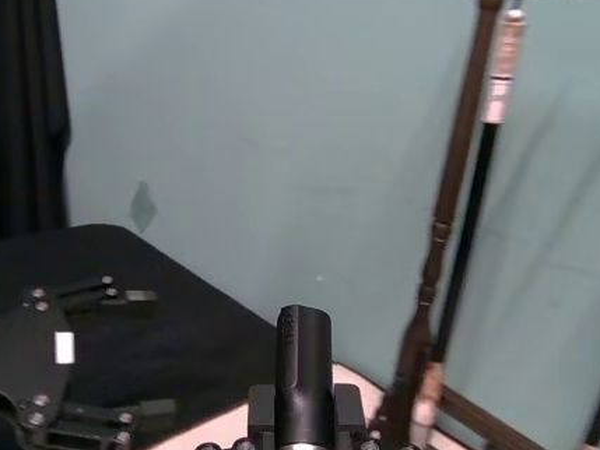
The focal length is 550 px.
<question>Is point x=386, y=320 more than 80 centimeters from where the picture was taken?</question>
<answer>no</answer>
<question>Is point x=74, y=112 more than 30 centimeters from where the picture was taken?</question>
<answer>yes</answer>
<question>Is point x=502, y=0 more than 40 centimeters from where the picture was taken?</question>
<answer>no</answer>
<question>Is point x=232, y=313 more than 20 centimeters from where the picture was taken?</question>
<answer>yes</answer>
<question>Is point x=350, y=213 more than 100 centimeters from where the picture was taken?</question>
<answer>no</answer>
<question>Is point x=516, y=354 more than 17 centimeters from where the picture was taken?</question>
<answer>yes</answer>
